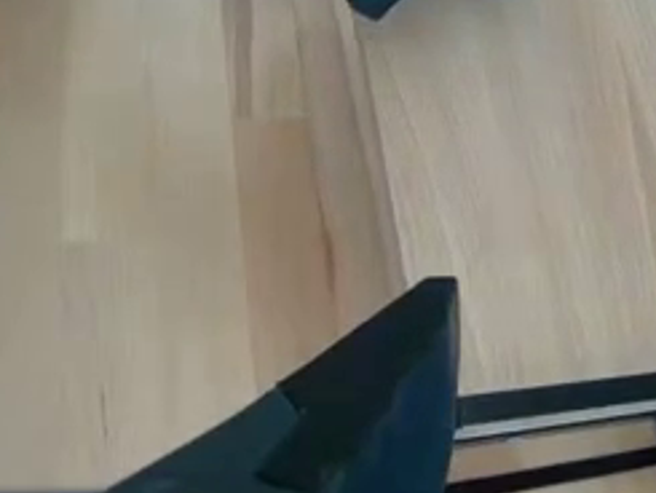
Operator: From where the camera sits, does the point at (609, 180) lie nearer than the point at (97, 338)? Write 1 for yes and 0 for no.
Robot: 1
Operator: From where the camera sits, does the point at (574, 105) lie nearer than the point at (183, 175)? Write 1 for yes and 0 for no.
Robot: 1
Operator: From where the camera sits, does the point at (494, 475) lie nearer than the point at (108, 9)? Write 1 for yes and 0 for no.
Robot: 1
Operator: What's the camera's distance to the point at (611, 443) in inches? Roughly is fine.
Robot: 20in.
